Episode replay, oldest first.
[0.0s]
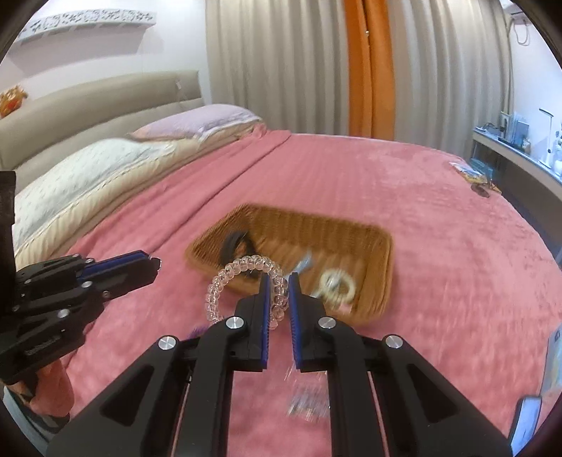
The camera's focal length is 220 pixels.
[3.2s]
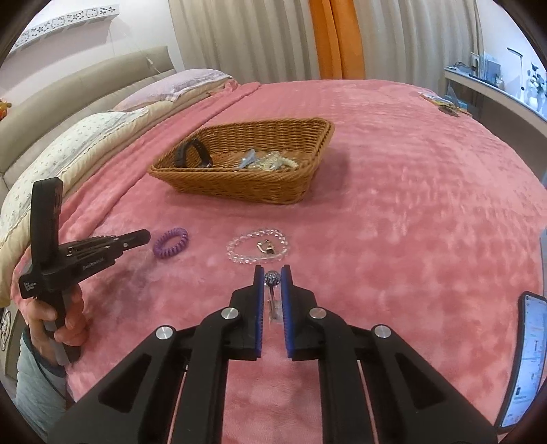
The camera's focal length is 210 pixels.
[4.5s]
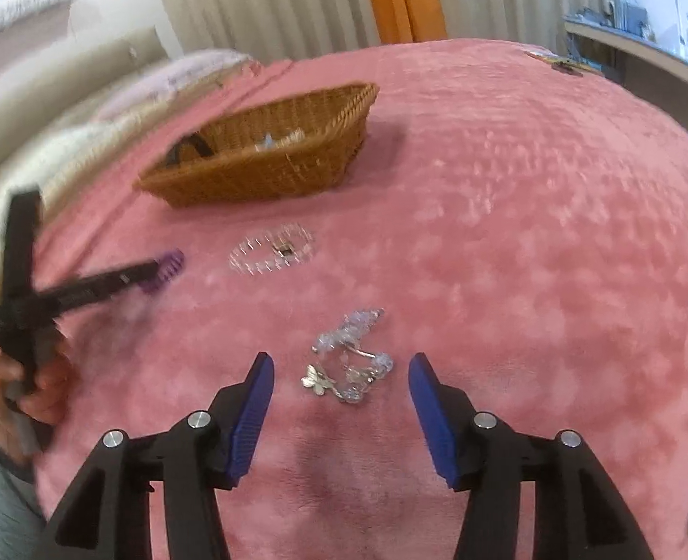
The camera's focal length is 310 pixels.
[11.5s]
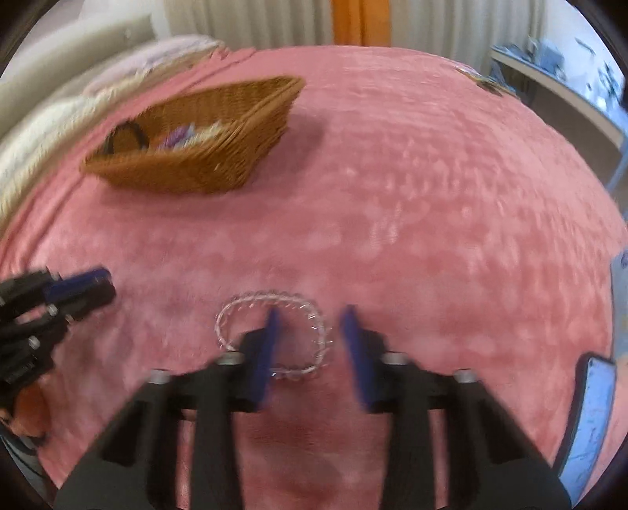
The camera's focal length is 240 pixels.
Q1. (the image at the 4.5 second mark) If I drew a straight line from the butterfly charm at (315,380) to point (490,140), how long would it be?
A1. A straight line from the butterfly charm at (315,380) to point (490,140) would be 11.2 inches long.

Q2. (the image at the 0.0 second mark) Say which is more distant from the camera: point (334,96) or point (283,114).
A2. Out of point (334,96) and point (283,114), the one further from the camera is point (283,114).

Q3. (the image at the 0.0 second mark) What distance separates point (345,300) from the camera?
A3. The distance from the camera to point (345,300) is 10.7 inches.

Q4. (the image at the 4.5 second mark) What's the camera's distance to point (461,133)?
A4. Point (461,133) lies at roughly 11.4 inches from the camera.

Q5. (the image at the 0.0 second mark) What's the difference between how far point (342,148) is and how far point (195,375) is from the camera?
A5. The front-to-back separation from point (195,375) back to point (342,148) is 37.2 inches.

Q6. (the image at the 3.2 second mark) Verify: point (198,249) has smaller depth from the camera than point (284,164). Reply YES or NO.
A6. YES

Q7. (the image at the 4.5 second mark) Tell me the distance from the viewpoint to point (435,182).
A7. Relative to the camera, point (435,182) sits at a depth of 9.3 inches.

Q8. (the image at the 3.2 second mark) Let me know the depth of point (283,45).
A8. The camera depth at point (283,45) is 54.8 inches.

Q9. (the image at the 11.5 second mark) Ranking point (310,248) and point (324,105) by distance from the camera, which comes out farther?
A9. As for point (310,248) and point (324,105), the farther away is point (324,105).

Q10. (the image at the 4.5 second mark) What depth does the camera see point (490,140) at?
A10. Seen from the camera, point (490,140) lies at a depth of 10.5 inches.

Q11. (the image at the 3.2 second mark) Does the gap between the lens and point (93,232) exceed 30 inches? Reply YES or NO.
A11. NO

